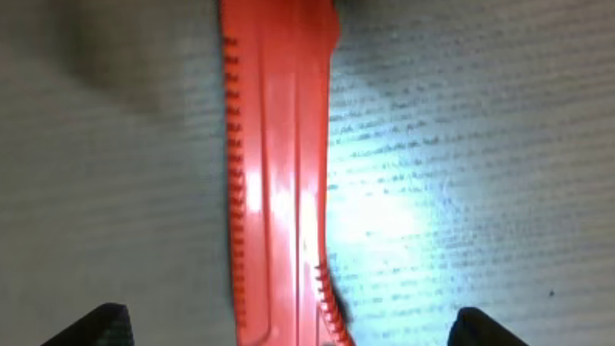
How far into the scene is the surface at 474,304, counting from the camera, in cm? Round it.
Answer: 17 cm
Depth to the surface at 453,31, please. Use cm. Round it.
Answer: 12 cm
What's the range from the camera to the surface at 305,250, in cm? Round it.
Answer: 14 cm
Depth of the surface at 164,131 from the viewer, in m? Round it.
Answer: 0.13 m
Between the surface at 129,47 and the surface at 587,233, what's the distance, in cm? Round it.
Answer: 14 cm
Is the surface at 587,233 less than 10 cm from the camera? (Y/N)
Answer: N
